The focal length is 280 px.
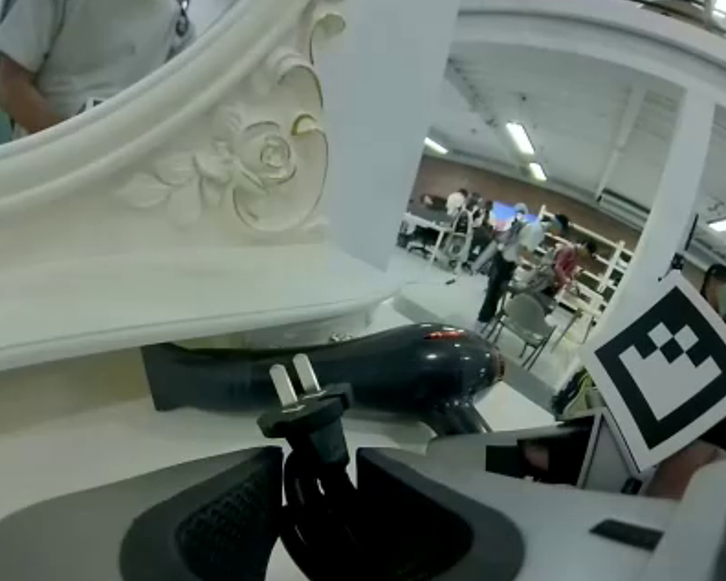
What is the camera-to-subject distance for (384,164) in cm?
47.0

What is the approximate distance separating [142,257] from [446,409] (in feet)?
0.930

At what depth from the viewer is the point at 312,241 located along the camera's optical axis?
346 mm

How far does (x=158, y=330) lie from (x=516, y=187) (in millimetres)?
5435

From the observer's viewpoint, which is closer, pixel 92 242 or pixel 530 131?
pixel 92 242

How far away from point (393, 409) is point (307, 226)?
0.752 feet

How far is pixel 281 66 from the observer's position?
0.691 ft

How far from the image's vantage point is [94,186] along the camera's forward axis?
146mm

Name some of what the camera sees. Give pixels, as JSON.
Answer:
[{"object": "plug", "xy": [292, 400]}]

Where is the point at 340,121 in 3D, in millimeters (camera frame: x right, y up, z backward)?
(-25, 228, -346)

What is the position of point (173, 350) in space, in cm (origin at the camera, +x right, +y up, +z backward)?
(-12.5, -3.9, -15.4)

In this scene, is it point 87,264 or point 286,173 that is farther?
point 286,173

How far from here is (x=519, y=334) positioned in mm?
2435

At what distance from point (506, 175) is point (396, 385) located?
535.2cm

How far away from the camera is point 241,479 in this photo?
7.0 cm

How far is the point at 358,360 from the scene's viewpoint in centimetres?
19.8

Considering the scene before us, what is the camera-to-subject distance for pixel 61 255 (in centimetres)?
14.3
